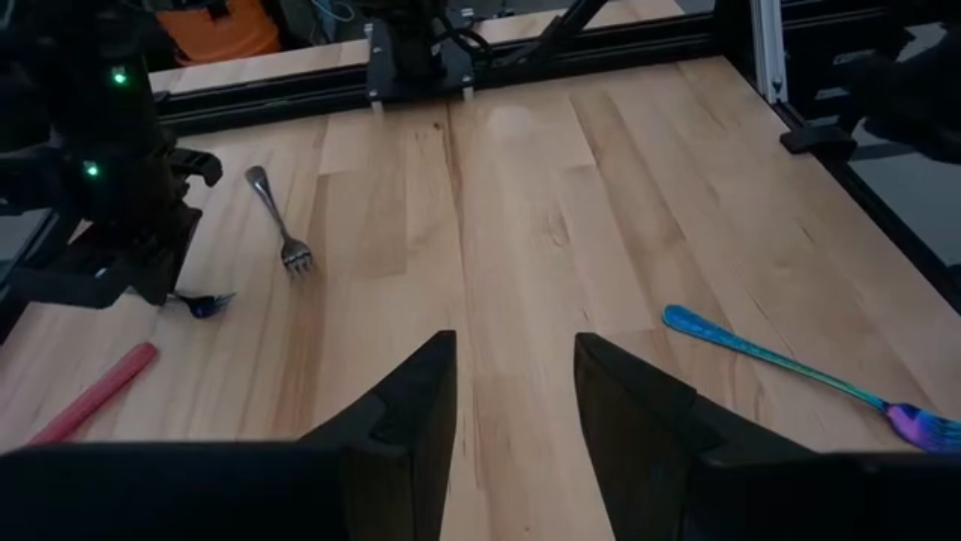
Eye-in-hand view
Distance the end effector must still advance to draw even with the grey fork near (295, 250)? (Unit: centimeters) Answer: Roughly 31.3 centimeters ahead of the tips.
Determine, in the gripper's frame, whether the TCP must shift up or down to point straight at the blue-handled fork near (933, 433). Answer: Go down.
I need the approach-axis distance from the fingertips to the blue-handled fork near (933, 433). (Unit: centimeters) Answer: Approximately 13.3 centimeters.
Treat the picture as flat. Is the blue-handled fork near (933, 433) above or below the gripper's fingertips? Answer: The blue-handled fork near (933, 433) appears below the gripper's fingertips in the picture.
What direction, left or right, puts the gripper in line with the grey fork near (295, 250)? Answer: Left.
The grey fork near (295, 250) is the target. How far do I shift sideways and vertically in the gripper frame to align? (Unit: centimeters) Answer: It's 17.8 centimeters to the left and 7.0 centimeters down.
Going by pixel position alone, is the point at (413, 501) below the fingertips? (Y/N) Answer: Y.
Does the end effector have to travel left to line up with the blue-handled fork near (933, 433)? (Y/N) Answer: N
